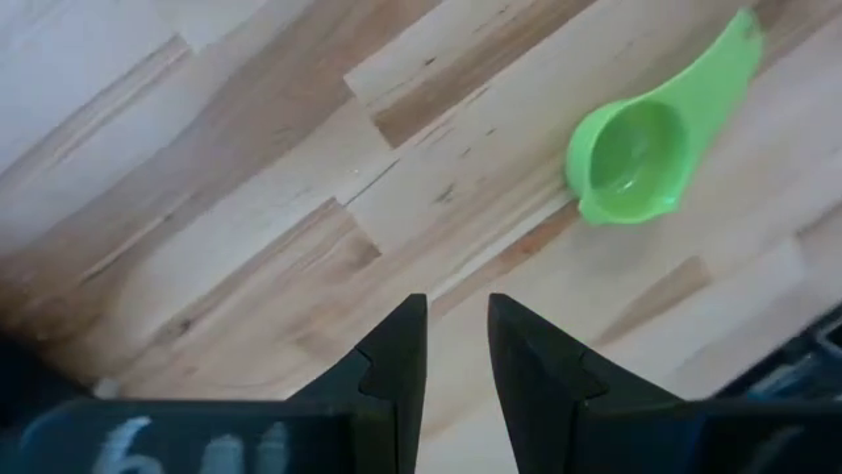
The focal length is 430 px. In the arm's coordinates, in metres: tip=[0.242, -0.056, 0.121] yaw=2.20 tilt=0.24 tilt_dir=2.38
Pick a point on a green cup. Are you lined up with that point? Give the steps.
Green cup: pixel (632, 157)
Where the gripper would land: (386, 203)
Gap right in the picture ≈ 0.145 m
Gap up in the picture ≈ 0.023 m
Picture right, in the arm's axes = (cos(yaw), sin(yaw)) = (cos(2.20), sin(2.20)) = (-0.589, 0.808)
Picture up, in the arm's axes = (-sin(yaw), cos(yaw)) = (-0.808, -0.589)
Move = gap right × picture right + gap up × picture up = 0.145 × (-0.589, 0.808) + 0.023 × (-0.808, -0.589) = (-0.104, 0.104) m
New position = tip + move = (0.242, -0.056) + (-0.104, 0.104) = (0.138, 0.048) m
Length of the move = √((-0.104)² + 0.104²) = 0.147 m
Lined up (within 0.02 m)? 0.147 ≥ 0.02, so no
